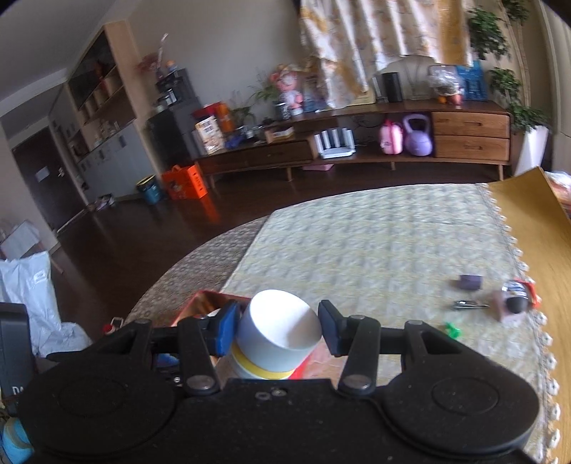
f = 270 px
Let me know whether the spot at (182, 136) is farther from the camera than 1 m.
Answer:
yep
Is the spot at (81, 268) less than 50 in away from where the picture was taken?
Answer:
nope
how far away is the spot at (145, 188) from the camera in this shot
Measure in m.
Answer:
2.650 m from the camera.
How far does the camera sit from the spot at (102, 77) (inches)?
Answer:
It's roughly 85.6 in from the lens.
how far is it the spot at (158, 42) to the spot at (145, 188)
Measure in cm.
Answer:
Looks like 162.8 cm.
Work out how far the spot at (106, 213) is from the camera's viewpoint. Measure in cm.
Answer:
Estimated at 340.4 cm.
